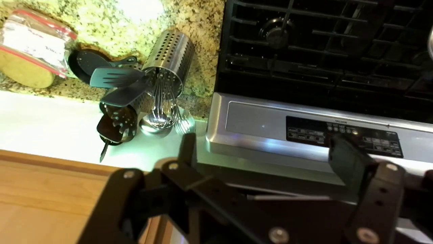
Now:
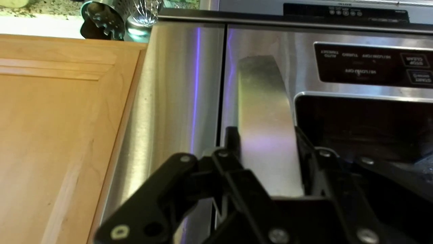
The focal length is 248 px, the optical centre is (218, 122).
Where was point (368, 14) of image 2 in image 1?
[362, 131]
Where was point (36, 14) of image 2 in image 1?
[55, 95]
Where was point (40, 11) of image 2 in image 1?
[60, 93]
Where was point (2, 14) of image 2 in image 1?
[23, 93]
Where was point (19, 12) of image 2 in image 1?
[40, 92]
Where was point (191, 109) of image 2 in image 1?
out of view
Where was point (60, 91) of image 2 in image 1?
[78, 230]
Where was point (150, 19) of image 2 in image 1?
[164, 119]
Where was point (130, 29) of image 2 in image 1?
[143, 126]
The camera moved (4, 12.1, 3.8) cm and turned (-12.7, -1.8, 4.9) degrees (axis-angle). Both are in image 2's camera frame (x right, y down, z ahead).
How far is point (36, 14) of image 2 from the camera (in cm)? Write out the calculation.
Match in image 1: (55, 95)
Lens distortion: small
Without the rotation = (55, 95) rotated by (12.7, 1.8, -4.9) degrees = (55, 53)
Shift in y = 53 - 14 = 39 px
Pixels from centre = 53 - 122 = -69 px
Depth = (focal length * move down - pixels from centre * move ahead) / shift = (248 * 12.1 - (-69) * 3.8) / 39 = (3000.8 - (-262.2)) / 39 = 3263 / 39 = 83.7 cm
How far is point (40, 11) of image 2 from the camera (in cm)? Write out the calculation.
Match in image 1: (60, 93)
Lens distortion: small
Without the rotation = (60, 93) rotated by (12.7, 1.8, -4.9) degrees = (60, 50)
Shift in y = 50 - 11 = 39 px
Pixels from centre = 50 - 122 = -72 px
Depth = (focal length * move down - pixels from centre * move ahead) / shift = (248 * 12.1 - (-72) * 3.8) / 39 = (3000.8 - (-273.6)) / 39 = 3274.4 / 39 = 84.0 cm
